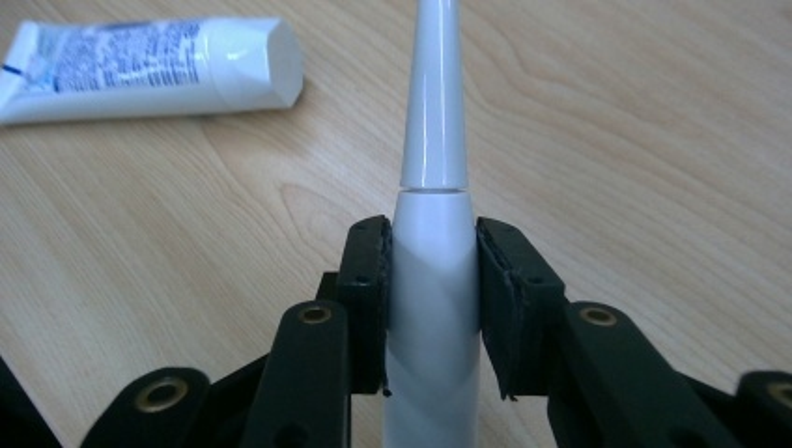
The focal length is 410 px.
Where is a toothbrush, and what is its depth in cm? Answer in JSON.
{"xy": [432, 312], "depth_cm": 8.9}
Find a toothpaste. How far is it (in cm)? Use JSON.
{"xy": [198, 66], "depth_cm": 16.4}
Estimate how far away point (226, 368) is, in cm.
16.0
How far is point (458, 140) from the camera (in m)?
0.090
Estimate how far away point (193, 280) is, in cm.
17.2
